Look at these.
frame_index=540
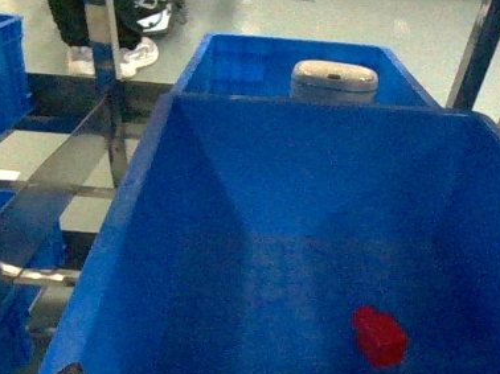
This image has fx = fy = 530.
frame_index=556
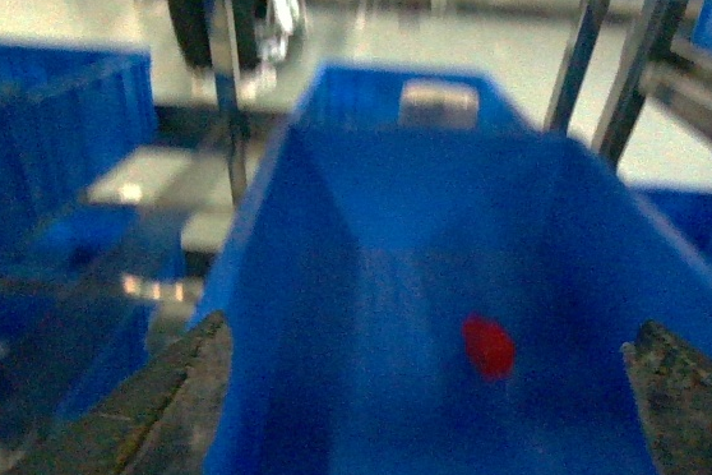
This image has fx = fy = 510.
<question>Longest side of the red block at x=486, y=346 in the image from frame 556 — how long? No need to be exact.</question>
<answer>Taking its longest dimension, the red block at x=486, y=346 in the image from frame 556 measures about 7 cm.</answer>
